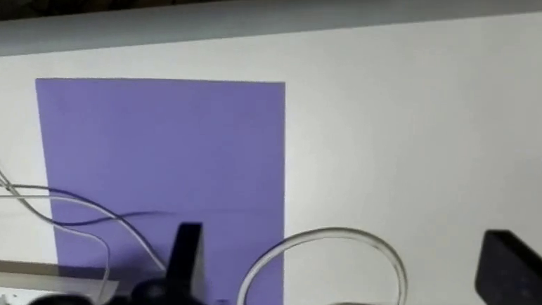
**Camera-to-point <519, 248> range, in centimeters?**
14.3 cm

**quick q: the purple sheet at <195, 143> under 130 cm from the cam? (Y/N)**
Y

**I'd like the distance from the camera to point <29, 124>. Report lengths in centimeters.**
54.3 cm

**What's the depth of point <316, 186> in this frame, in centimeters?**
54.5 cm

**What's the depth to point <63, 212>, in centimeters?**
56.3 cm

